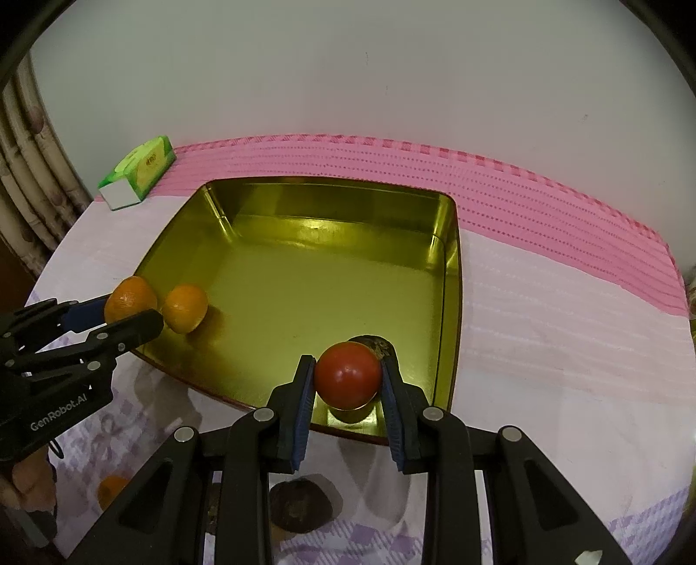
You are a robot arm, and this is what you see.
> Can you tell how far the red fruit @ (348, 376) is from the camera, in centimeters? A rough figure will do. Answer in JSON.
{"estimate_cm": 10}
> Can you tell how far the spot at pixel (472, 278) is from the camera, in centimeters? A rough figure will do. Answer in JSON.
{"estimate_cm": 20}
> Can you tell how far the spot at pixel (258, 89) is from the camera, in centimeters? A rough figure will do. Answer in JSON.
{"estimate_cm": 30}
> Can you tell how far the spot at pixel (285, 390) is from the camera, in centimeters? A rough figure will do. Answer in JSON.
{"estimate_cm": 9}
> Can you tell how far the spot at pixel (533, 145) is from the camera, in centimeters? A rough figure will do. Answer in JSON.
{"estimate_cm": 25}
